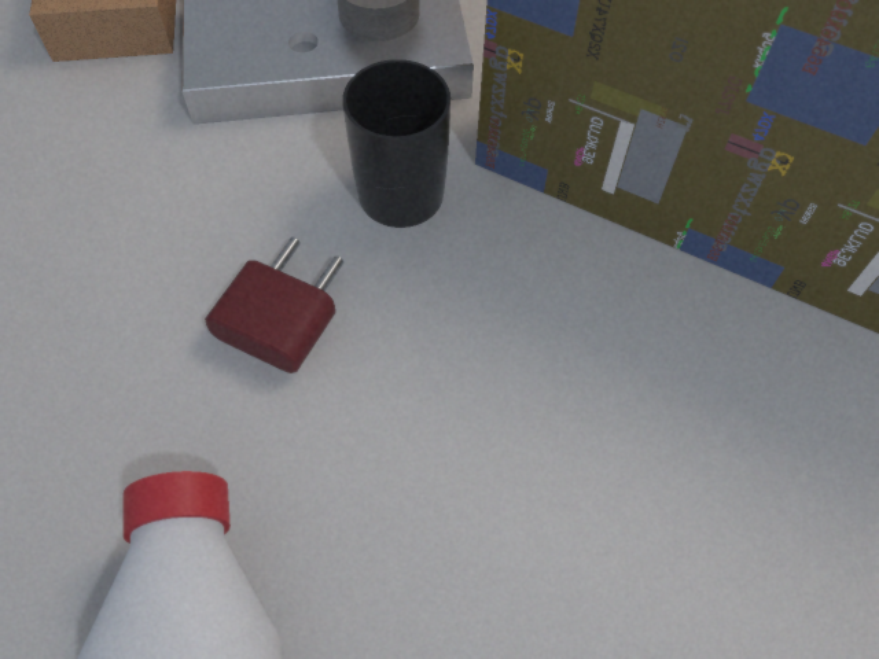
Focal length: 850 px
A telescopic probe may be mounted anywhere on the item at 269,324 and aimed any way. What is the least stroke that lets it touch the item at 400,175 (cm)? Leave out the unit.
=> 2.6
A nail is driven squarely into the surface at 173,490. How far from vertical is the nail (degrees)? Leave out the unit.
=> 11
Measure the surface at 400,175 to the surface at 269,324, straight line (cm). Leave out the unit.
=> 7.1
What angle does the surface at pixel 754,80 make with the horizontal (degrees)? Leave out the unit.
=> 90
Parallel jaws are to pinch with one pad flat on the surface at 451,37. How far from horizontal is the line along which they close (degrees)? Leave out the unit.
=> 90
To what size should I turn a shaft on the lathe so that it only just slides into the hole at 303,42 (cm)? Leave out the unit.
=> 1.3
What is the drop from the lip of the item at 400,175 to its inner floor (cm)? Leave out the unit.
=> 4.8
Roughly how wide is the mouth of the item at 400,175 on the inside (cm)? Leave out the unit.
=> 3.5
